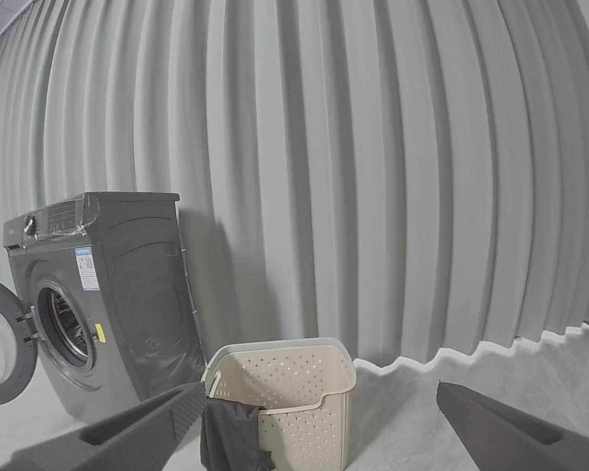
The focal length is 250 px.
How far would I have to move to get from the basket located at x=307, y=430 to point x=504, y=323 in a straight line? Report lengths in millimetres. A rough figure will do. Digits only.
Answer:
1079
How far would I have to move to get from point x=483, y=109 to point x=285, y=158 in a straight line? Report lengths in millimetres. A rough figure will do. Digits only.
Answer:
833
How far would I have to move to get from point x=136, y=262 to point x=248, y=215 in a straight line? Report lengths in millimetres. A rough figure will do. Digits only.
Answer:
484
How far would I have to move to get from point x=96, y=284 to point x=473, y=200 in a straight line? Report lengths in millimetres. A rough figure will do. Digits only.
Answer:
1306
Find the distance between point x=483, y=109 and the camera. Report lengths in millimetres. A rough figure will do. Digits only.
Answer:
797
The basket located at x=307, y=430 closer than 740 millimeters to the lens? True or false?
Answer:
true
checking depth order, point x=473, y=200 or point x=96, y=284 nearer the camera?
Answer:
point x=96, y=284
